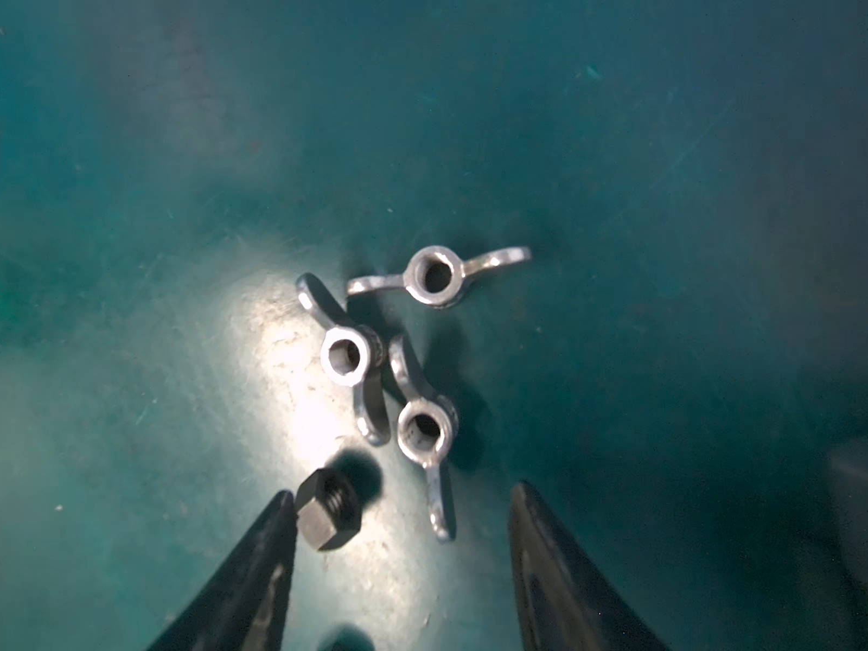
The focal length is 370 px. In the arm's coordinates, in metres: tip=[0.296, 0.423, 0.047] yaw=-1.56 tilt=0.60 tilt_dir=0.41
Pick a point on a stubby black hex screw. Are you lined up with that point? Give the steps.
Stubby black hex screw: pixel (330, 516)
Spot straight below the gripper: (411, 479)
Gap right in the image ≈ -0.022 m
Gap up in the image ≈ -0.007 m
Image right, in the arm's axes = (cos(yaw), sin(yaw)) = (cos(-1.56), sin(-1.56)) = (0.011, -1.000)
Image up, in the arm's axes = (-sin(yaw), cos(yaw)) = (1.000, 0.011)
Move = gap right · image right + gap up · image up = -0.022 · (0.011, -1.000) + (-0.007) · (1.000, 0.011) = (-0.007, 0.022) m
Target = tip + move = (0.296, 0.423) + (-0.007, 0.022) = (0.289, 0.445) m
Distance to move = √((-0.007)² + 0.022²) = 0.023 m
Lined up (within 0.02 m)? 0.023 ≥ 0.02, so no
